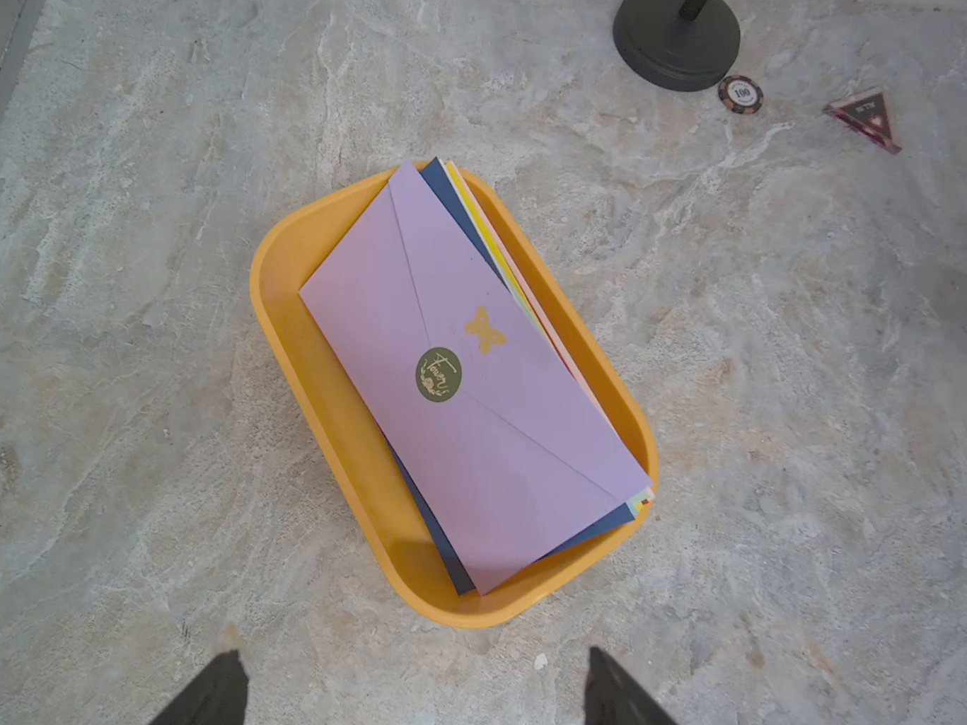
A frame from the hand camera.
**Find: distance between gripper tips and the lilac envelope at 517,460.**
6.5 inches.

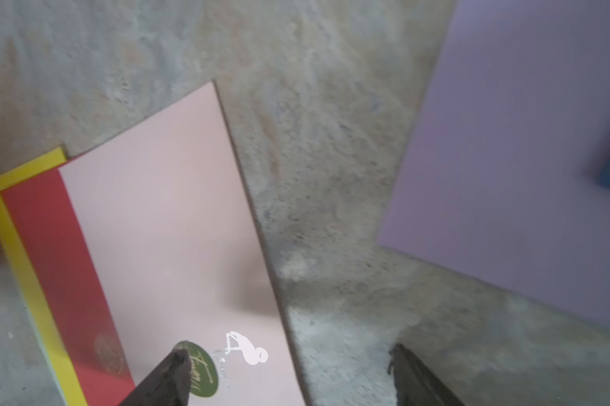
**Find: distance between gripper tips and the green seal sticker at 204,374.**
2.9 inches.

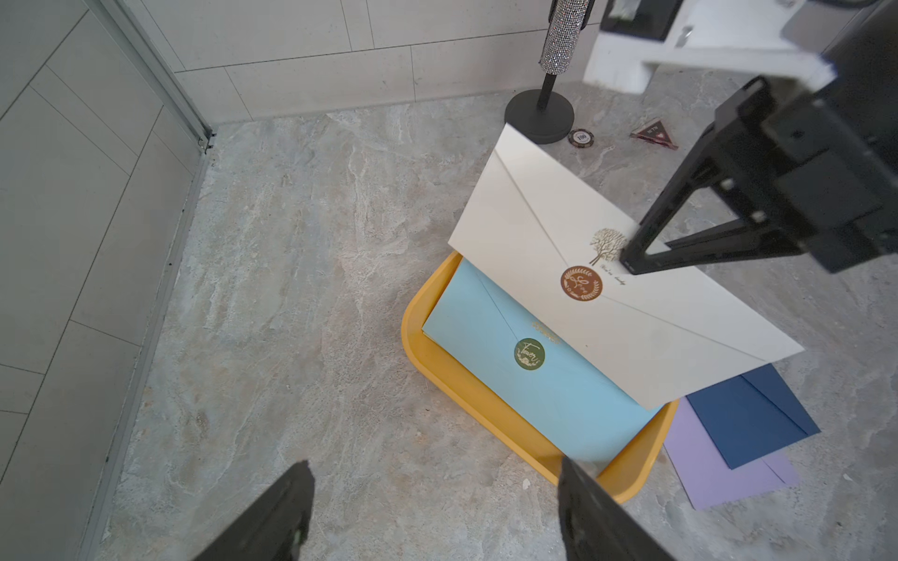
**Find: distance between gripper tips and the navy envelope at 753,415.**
15.5 inches.

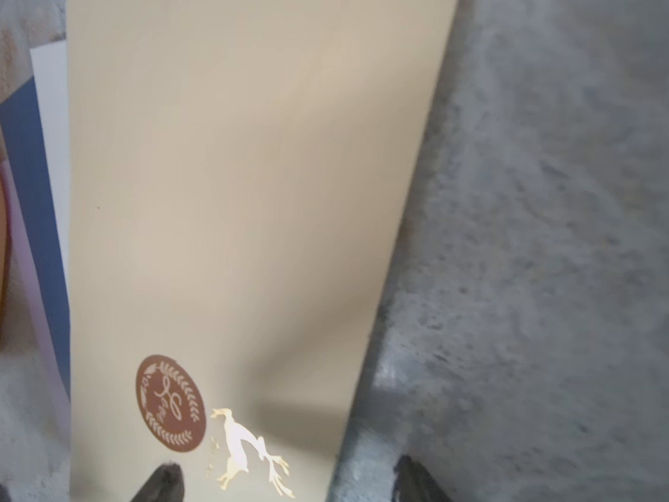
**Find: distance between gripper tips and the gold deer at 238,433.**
1.2 inches.

